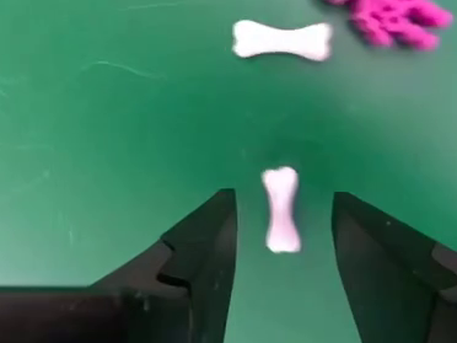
From fingertips to the purple skeleton @ 381,0, what's the distance?
(a) 57 mm
(b) 81 mm
(a) 57 mm
how much do i slide the jaws over and up or down so they're lined up on the white bone @ 281,209
Report lengths in millimetres.
2 mm left / 3 mm down
please estimate depth for the white bone @ 281,209
(a) 202 mm
(b) 113 mm
(b) 113 mm
